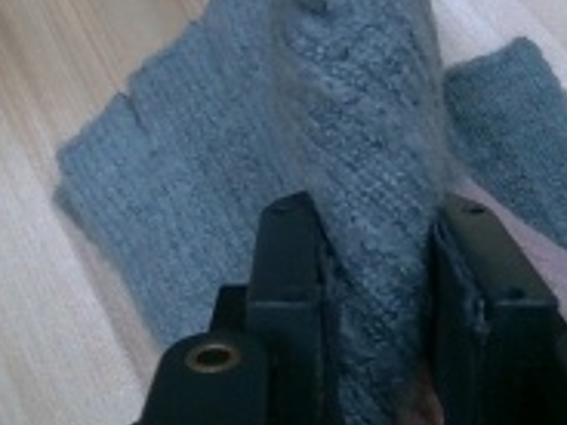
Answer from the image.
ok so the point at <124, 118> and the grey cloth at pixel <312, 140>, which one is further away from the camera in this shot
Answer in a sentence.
For the point at <124, 118> versus the grey cloth at pixel <312, 140>, the deeper object is the point at <124, 118>.
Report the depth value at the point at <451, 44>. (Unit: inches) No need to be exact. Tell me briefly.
The point at <451, 44> sits 7 in from the camera.
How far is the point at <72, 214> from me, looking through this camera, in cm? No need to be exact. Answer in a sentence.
Looking through the camera, the point at <72, 214> is about 17 cm away.
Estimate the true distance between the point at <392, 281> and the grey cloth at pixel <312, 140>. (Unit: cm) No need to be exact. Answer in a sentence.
The grey cloth at pixel <312, 140> lies at a distance from the point at <392, 281> of about 2 cm.
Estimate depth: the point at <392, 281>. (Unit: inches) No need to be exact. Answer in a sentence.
The range from the camera to the point at <392, 281> is 4 in.
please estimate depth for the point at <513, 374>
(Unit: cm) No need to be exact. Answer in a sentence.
The z-distance from the camera to the point at <513, 374> is 7 cm.
